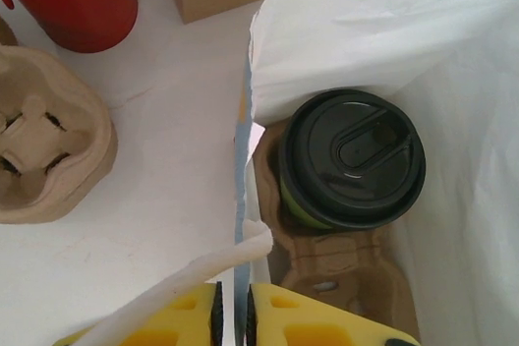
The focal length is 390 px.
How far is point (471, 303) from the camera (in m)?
0.212
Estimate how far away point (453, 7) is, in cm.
14.6
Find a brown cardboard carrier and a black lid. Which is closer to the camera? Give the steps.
Brown cardboard carrier: at (344, 261), depth ≈ 28.8 cm
Black lid: at (352, 159), depth ≈ 22.6 cm
Depths: 22.6 < 28.8
Closer: black lid
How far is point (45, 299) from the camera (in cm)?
31.8
